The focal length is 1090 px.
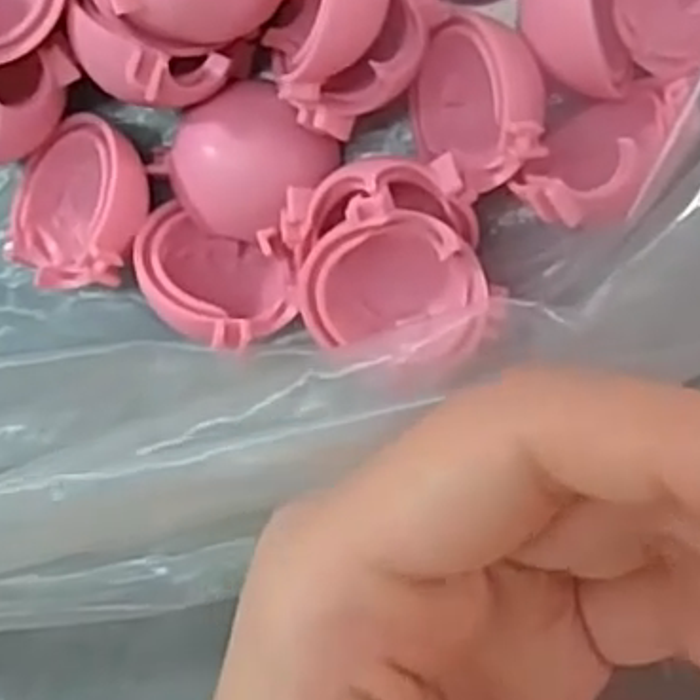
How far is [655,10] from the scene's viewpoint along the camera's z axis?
0.569ft

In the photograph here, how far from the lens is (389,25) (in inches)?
6.74

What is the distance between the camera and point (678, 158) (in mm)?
162

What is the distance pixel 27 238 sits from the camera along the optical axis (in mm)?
194

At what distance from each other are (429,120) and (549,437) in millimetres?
73

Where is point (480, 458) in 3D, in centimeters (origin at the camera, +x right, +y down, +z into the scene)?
(1.6, 1.2, 13.4)

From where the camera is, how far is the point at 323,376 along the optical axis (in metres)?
0.171

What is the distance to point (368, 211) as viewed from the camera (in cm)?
16.7

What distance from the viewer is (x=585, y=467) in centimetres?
12.9

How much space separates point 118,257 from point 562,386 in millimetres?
80

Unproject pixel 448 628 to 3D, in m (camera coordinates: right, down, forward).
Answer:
(0.013, 0.036, 0.151)

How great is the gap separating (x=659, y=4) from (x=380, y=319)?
0.070 m

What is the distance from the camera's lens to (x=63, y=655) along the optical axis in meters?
0.216

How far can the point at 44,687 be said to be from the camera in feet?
0.715

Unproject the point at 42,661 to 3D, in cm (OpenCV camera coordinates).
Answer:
(-5.6, 5.6, 21.7)
